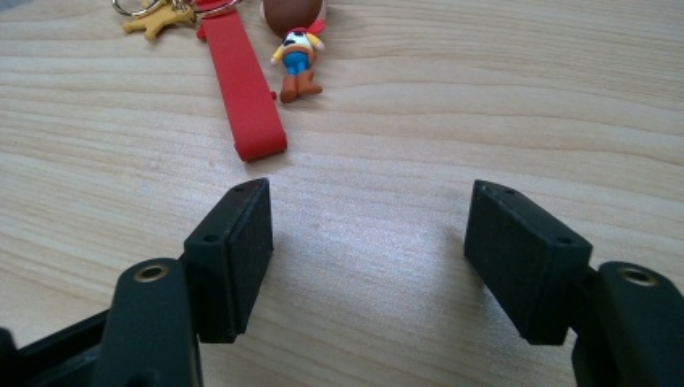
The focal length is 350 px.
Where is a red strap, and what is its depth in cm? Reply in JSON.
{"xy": [260, 137], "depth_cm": 11.4}
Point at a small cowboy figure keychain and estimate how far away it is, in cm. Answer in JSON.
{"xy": [292, 16], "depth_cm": 13.0}
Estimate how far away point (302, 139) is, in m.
0.127
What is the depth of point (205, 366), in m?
0.090
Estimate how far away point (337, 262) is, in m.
0.105
